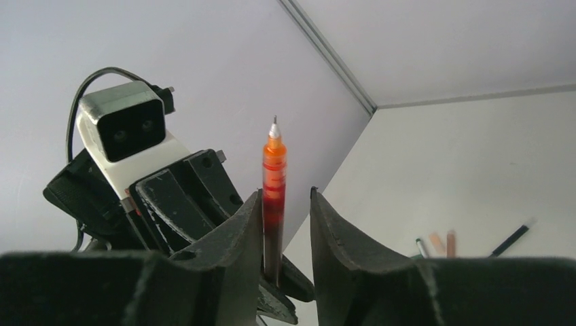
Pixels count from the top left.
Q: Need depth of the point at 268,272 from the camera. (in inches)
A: Its depth is about 6.3 in.
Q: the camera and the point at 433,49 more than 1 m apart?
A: no
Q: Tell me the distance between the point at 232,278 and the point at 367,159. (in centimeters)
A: It's about 80.5 cm.
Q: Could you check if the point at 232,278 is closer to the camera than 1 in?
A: no
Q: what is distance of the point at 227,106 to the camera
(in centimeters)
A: Somewhere near 77.3 cm.
